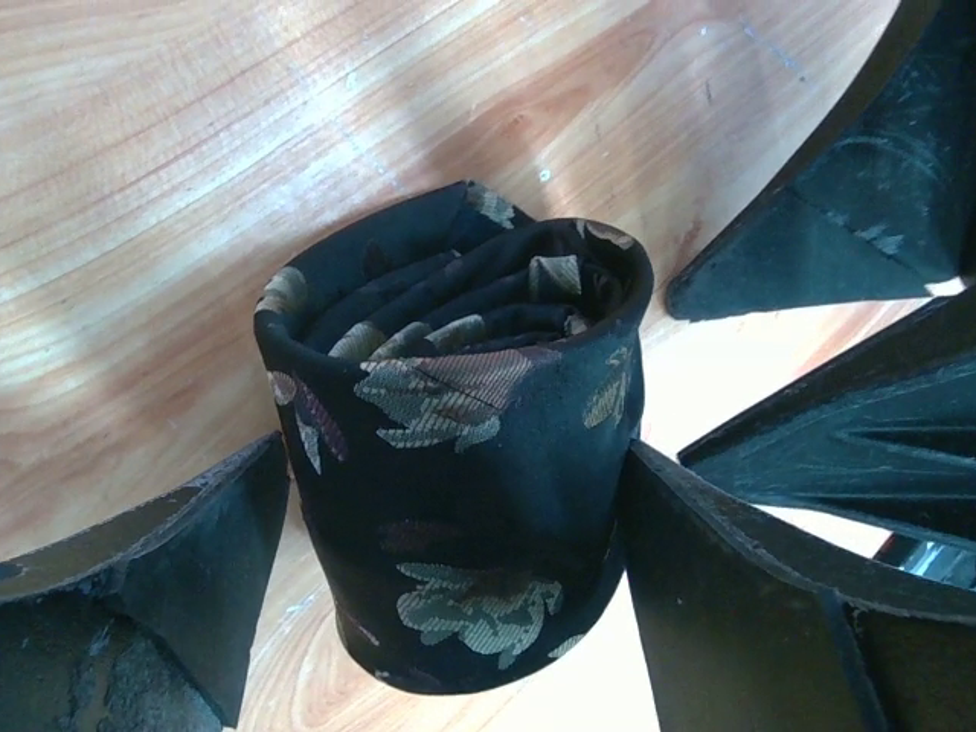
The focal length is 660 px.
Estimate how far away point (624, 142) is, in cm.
18.4
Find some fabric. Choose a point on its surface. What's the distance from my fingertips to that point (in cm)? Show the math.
Where the fingertips would meet: at (449, 449), depth ≈ 14.9 cm
Fabric: at (450, 319), depth ≈ 13.1 cm
Forward = object depth - fingertip depth = 13.1 - 14.9 = -1.8 cm
Right of the fingertips ≈ 0.0 cm
Down from the fingertips ≈ -2.8 cm
Total distance = √(forward² + right² + down²) = √((-1.8)² + 0.0² + (-2.8)²) = 3.3 cm
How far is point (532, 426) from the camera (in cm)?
10.0
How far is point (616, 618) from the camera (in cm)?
22.7
